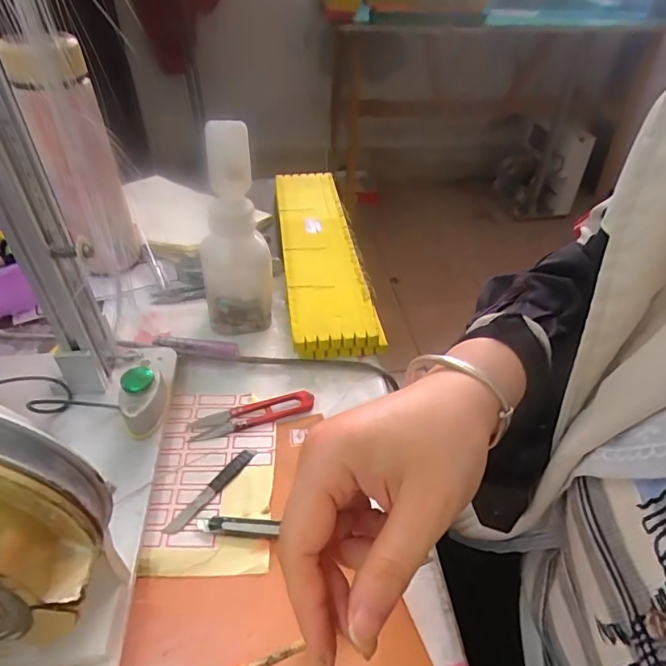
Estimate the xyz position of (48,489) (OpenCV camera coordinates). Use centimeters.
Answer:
(-9.3, 5.1, 15.6)

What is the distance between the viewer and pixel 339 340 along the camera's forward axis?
16.95 inches

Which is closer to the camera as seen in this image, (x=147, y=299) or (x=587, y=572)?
(x=587, y=572)

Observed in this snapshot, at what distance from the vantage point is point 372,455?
19.9cm

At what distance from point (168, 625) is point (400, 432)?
0.630ft

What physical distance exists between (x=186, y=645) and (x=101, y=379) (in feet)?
0.664

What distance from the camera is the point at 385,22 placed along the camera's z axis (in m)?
1.170

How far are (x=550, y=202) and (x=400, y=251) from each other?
672 millimetres

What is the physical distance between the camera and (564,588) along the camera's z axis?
249 millimetres

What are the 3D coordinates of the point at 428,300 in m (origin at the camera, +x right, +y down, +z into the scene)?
(0.430, -0.147, 2.145)

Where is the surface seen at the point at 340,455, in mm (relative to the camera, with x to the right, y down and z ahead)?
(3, 51, 197)

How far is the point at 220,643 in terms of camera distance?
27.2cm

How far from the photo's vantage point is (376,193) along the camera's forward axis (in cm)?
175.1

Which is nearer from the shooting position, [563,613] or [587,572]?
[587,572]

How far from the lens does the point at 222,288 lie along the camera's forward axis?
1.385ft

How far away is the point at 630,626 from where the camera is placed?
0.190 metres

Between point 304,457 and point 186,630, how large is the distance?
0.160 m

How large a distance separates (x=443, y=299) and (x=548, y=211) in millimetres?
577

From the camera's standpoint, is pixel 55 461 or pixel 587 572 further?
pixel 587 572

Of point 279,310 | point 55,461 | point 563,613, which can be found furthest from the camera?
point 279,310

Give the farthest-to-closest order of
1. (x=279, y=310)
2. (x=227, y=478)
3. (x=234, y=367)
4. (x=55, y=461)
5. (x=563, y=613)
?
(x=279, y=310) > (x=234, y=367) > (x=227, y=478) > (x=563, y=613) > (x=55, y=461)

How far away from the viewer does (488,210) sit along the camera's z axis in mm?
2106

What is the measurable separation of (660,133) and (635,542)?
0.165 metres
